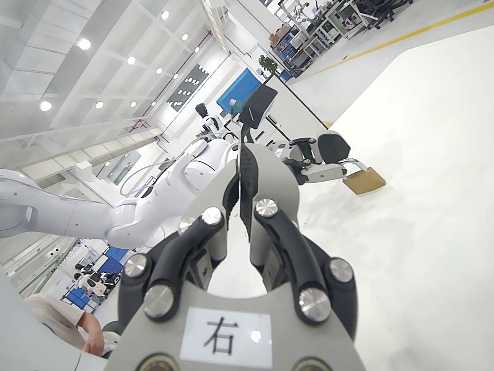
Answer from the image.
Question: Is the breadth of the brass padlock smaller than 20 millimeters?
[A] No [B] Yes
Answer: [A]

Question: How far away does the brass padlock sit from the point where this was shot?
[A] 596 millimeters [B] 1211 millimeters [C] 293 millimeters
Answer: [C]

